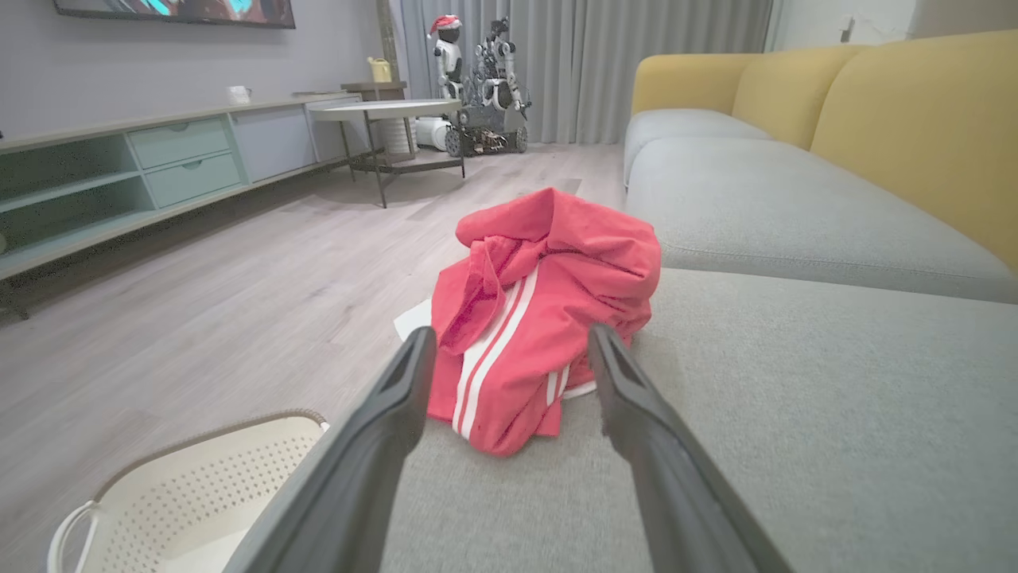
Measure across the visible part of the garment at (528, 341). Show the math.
Real span ≈ 18.3 cm
Edge pixels: (489, 452), (579, 199)
Span in pixels = √((579 - 489)² + (452 - 199)²) = 269 px
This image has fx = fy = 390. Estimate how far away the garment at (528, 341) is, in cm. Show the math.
Depth = focal length · real span / span in pixels = 390 · 18.3 / 269 = 26.5 cm
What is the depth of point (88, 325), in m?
1.085
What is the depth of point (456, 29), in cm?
311.2
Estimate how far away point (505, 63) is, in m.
3.019
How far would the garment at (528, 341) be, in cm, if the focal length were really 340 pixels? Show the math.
Depth = focal length · real span / span in pixels = 340 · 18.3 / 269 = 23.1 cm
